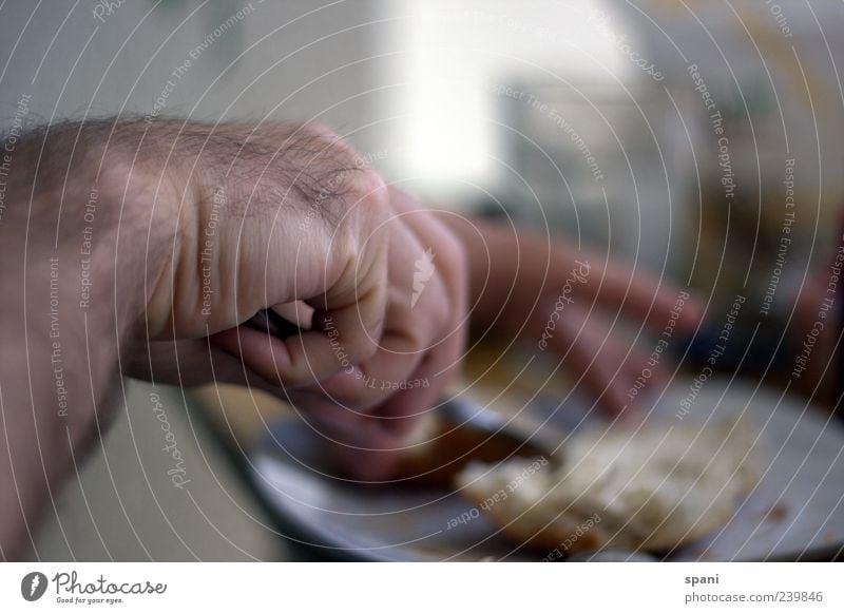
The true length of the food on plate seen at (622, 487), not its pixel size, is 10.0 cm.
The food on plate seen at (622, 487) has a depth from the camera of 43.3 cm.
